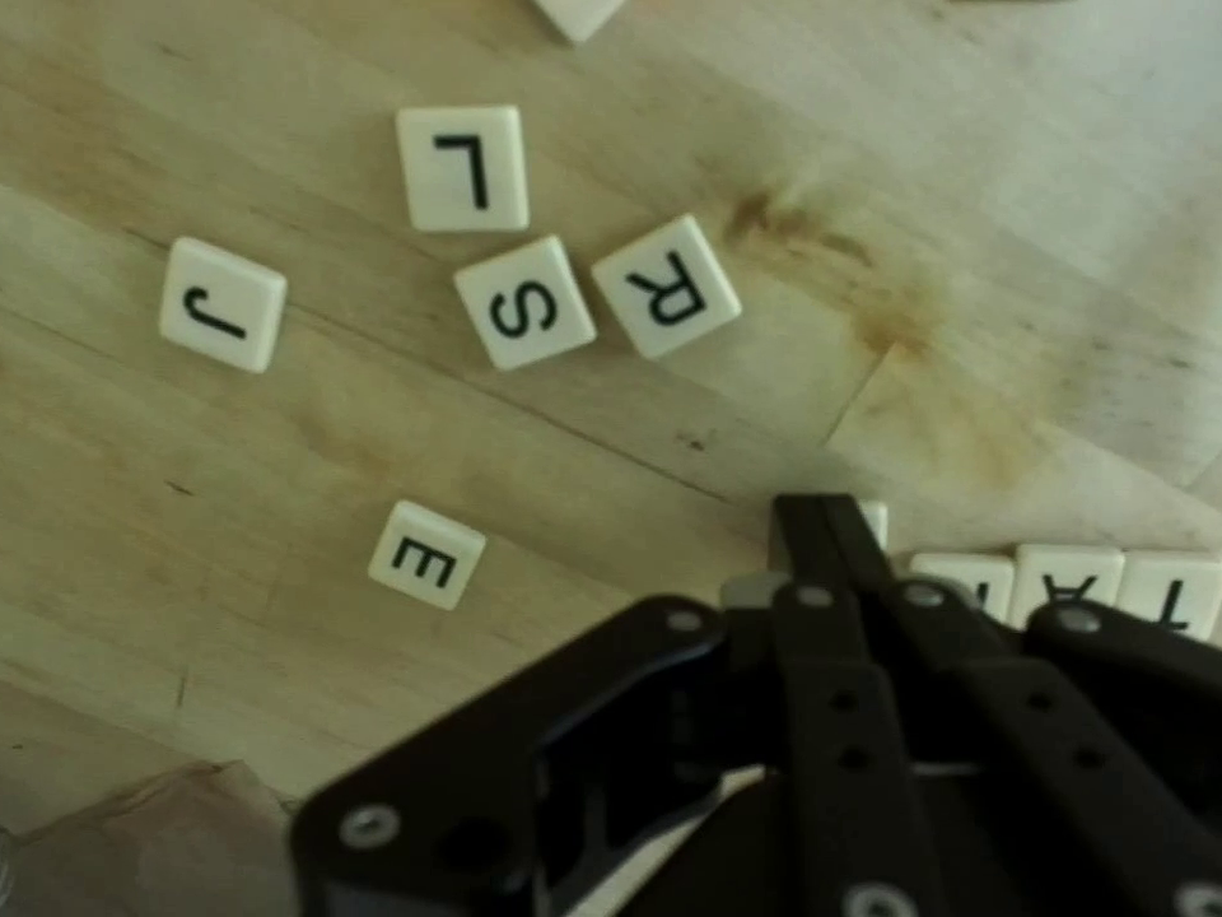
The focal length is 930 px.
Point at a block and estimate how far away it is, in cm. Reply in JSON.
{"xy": [665, 284], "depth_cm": 15.1}
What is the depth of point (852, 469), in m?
0.169
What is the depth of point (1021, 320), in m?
0.154
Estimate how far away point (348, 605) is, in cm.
19.4
